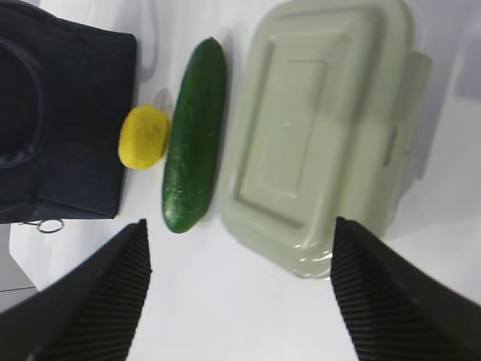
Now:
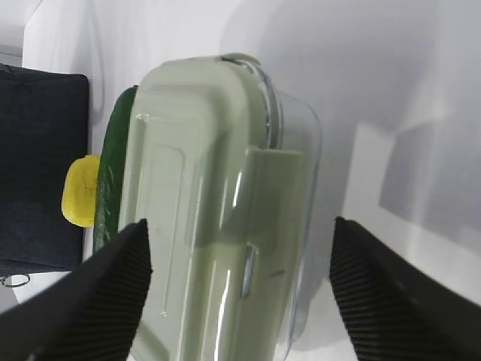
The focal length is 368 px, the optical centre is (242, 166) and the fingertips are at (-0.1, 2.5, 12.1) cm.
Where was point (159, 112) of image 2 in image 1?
[295, 34]
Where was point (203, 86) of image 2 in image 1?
[356, 6]
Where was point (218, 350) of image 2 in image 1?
[362, 202]
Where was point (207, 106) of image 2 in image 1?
[362, 19]
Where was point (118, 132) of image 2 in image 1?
[199, 75]
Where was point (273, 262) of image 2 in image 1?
[405, 143]
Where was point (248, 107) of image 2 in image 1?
[404, 16]
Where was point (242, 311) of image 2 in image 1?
[382, 176]
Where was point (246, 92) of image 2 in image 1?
[401, 5]
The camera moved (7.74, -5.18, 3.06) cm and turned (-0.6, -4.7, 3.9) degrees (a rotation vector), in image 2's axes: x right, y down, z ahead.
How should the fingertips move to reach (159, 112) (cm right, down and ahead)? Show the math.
In image 1: (295, 34)
Lens distortion: small
With the camera's turn undone = (295, 34) rotated by (0.6, 4.7, -3.9) degrees = (317, 23)
Parallax in x = 317 − 159 = 158 px
Pixels from centre = 317 − 242 = 75 px
Depth = (focal length × move right − pixels from centre × move ahead) / parallax = (368 × 7.74 − 75 × 3.06) / 158 = (2848.32 − 229.5) / 158 = 2618.82 / 158 = 16.6 cm
Right of the camera = (x − centre x) × depth / focal length = (159 − 242) × 16.6 / 368 = -3.7 cm
Down from the camera = (y − centre y) × depth / focal length = (112 − 166) × 16.6 / 368 = -2.4 cm
From the fingertips = (right, down, depth) − fingertips = (-3.7, -2.4, 16.6) − (-0.1, 2.5, 12.1) = (-3.6, -4.9, 4.5) cm
Between the fingers? no
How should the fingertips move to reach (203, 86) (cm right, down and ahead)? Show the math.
In image 1: (356, 6)
Lens distortion: small
With the camera's turn undone = (356, 6) rotated by (0.6, 4.7, -3.9) degrees = (379, -12)
Parallax in x = 379 − 203 = 176 px
Pixels from centre = 379 − 242 = 137 px
Depth = (focal length × move right − pixels from centre × move ahead) / parallax = (368 × 7.74 − 137 × 3.06) / 176 = (2848.32 − 419.22) / 176 = 2429.1 / 176 = 13.8 cm
Right of the camera = (x − centre x) × depth / focal length = (203 − 242) × 13.8 / 368 = -1.5 cm
Down from the camera = (y − centre y) × depth / focal length = (86 − 166) × 13.8 / 368 = -3.0 cm
From the fingertips = (right, down, depth) − fingertips = (-1.5, -3.0, 13.8) − (-0.1, 2.5, 12.1) = (-1.4, -5.5, 1.7) cm
Between the fingers? no
